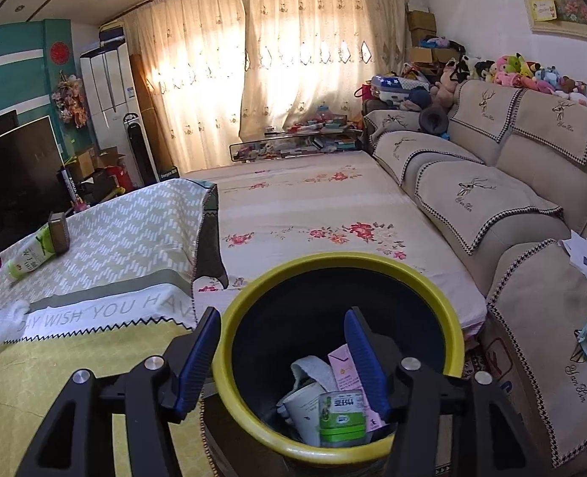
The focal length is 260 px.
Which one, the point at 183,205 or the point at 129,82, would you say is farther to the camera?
the point at 129,82

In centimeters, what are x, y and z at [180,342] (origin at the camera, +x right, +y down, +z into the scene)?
(-4.2, 3.9, 8.6)

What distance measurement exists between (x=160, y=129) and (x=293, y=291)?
289.5cm

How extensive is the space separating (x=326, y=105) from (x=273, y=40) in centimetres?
90.5

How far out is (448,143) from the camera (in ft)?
4.716

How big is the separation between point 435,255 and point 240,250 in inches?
34.15

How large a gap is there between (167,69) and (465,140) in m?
2.855

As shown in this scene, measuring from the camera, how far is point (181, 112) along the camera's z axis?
2413mm

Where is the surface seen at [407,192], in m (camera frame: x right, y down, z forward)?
(0.677, -0.274, 1.426)

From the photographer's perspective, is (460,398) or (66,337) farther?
(66,337)

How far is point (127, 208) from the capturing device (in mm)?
386

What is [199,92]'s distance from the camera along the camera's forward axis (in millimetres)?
2320

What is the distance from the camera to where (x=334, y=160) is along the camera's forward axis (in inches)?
83.98

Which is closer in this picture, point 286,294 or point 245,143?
point 286,294

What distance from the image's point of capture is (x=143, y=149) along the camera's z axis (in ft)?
6.780

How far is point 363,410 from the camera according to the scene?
0.227 m

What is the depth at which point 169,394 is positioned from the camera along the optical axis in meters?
0.061

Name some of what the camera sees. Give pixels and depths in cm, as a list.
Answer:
- beige sofa (497, 191): 78.8 cm
- yellow-rimmed bin (242, 412): 16.2 cm
